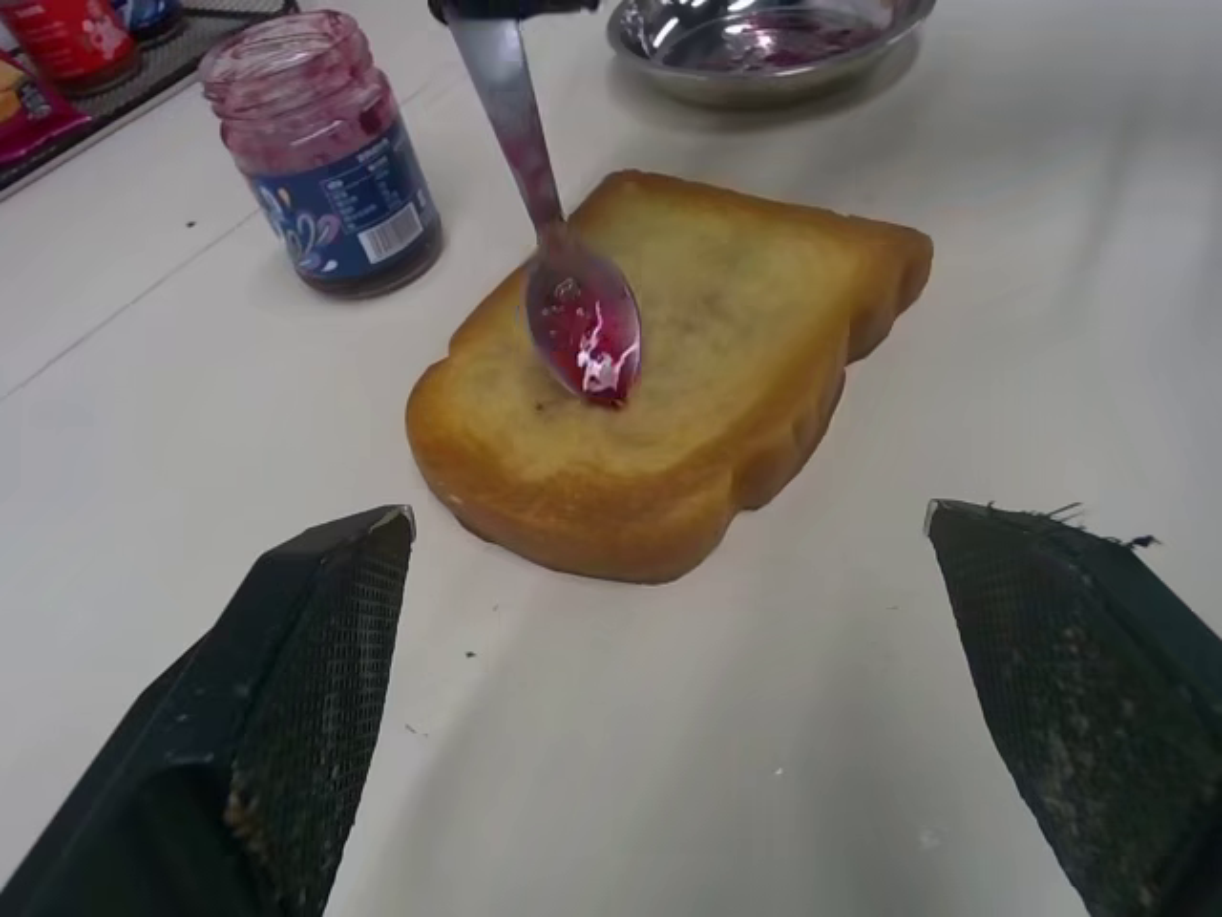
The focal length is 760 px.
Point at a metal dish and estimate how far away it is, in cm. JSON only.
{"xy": [711, 52], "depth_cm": 35.7}
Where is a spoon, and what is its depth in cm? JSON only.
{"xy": [583, 316], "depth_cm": 19.4}
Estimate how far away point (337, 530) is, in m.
0.084
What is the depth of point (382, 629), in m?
0.090
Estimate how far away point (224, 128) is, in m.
0.236
